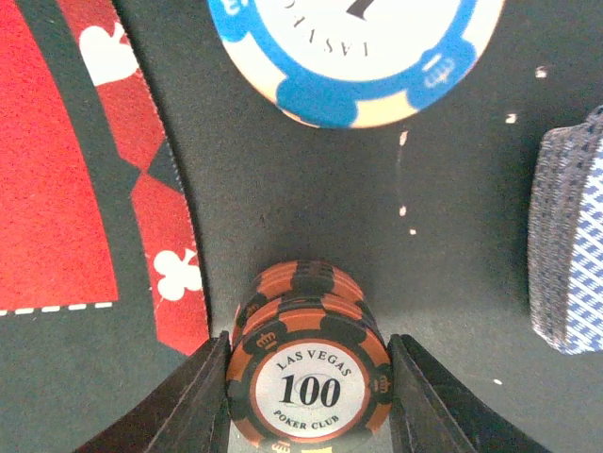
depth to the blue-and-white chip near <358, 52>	0.05 metres.
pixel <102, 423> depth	0.11 metres.
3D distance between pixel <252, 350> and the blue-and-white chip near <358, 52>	0.06 metres.
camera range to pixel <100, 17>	0.09 metres.
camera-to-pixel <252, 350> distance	0.08 metres.
